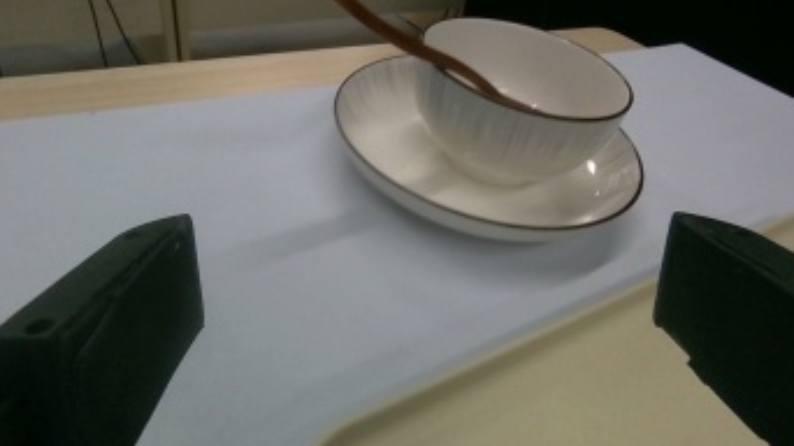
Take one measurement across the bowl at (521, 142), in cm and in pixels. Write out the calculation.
True size ≈ 9.7 cm
Edges: (419, 86), (617, 125)
Size in the image = √((617 − 419)² + (125 − 86)²) = 202 px
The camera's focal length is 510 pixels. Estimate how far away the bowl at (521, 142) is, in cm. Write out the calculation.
Distance from the camera = focal length × true size ÷ size in the image = 510 × 9.7 ÷ 202 = 24.5 cm
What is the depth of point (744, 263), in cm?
7.3
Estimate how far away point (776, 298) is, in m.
0.068
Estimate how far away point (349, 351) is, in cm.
20.3
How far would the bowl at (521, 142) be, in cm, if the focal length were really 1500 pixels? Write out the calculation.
Distance from the camera = focal length × true size ÷ size in the image = 1500 × 9.7 ÷ 202 = 72.0 cm
